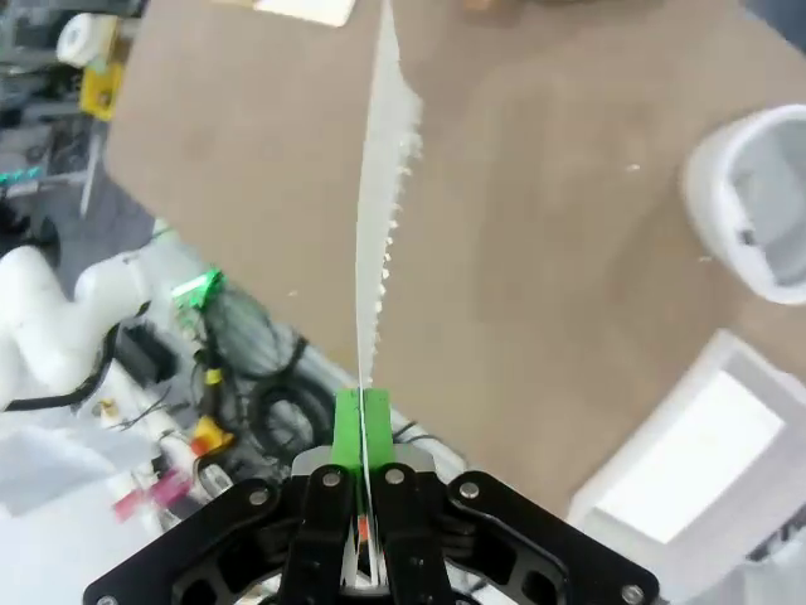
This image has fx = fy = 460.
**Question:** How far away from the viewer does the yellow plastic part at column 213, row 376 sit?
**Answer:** About 821 millimetres.

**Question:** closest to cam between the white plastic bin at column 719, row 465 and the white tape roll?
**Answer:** The white plastic bin.

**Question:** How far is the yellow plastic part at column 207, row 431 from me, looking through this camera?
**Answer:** About 908 millimetres.

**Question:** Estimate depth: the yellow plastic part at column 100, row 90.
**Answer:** About 1578 millimetres.

